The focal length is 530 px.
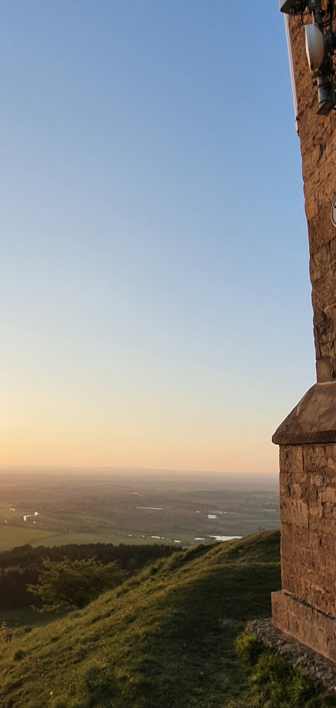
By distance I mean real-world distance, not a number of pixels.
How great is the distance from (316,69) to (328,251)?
2206 millimetres

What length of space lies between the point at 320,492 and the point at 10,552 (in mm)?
44122

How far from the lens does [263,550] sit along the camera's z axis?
1459cm

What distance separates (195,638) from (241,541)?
843 centimetres

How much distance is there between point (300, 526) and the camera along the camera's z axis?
6808 mm

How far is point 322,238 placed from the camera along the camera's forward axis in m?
7.14

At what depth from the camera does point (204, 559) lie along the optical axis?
16.2m

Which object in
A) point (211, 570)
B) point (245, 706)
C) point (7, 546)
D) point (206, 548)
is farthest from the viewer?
point (7, 546)

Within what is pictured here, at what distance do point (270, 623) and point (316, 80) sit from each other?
23.7 ft

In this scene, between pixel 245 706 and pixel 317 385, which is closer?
pixel 245 706

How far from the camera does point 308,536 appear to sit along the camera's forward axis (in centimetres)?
663

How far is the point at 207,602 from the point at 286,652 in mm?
3303

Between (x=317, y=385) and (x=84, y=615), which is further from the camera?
(x=84, y=615)

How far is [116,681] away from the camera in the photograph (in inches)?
273

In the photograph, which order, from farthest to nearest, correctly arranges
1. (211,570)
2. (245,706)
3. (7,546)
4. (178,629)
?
(7,546)
(211,570)
(178,629)
(245,706)

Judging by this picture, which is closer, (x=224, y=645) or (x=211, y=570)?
(x=224, y=645)

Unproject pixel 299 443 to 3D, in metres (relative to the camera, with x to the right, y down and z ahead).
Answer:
(1.64, 1.14, 6.83)

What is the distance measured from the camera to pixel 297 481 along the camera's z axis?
22.6 feet

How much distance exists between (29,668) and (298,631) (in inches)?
225

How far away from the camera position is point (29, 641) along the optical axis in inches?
564

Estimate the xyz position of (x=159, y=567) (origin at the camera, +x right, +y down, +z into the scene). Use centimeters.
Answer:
(-32, 719, 1780)

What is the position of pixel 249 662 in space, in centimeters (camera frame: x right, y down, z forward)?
(101, 392, 682)

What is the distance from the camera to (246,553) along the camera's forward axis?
48.0 feet
